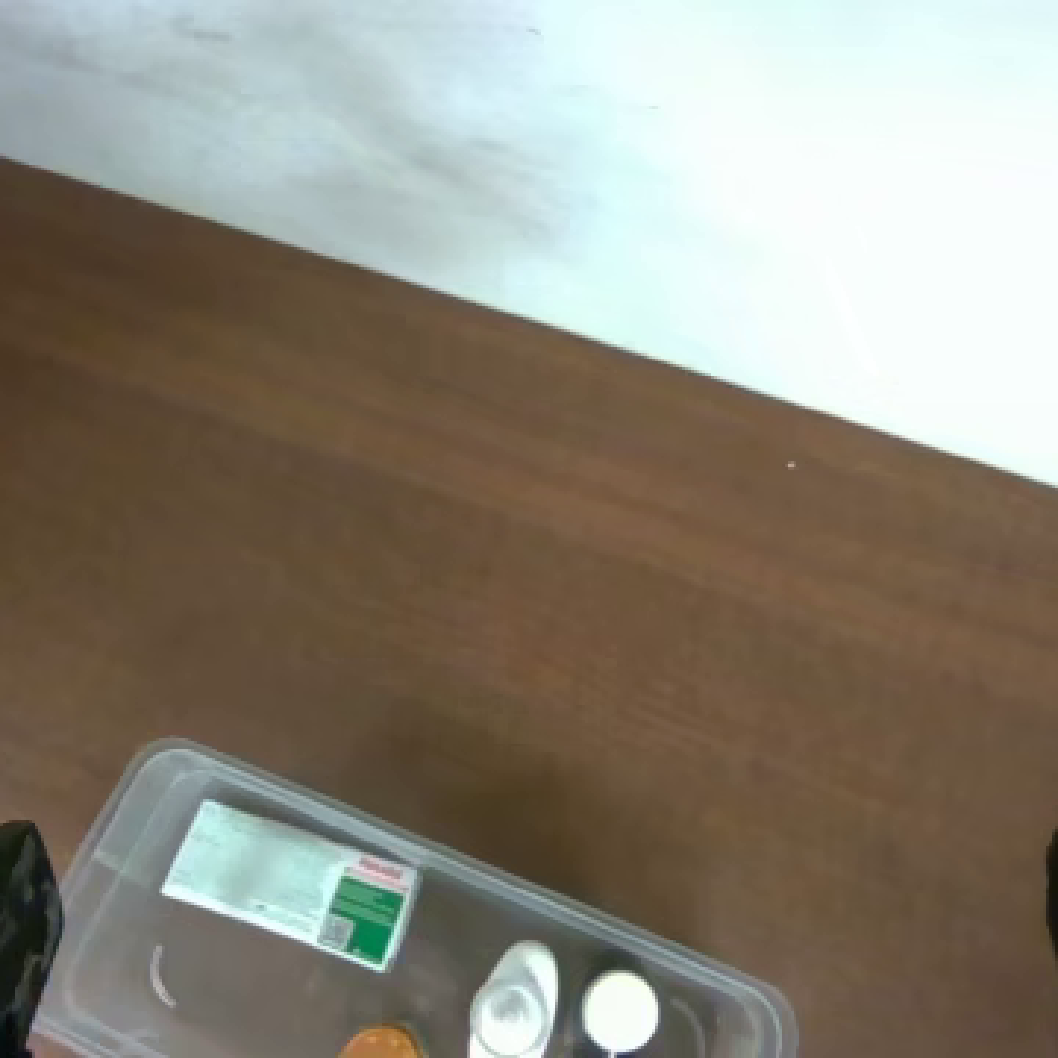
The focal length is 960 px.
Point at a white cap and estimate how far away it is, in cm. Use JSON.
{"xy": [618, 1000], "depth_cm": 38.4}
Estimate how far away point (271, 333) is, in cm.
68.2
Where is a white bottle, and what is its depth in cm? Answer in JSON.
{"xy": [512, 1009], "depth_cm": 38.3}
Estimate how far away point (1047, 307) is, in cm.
50.4
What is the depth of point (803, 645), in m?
0.575
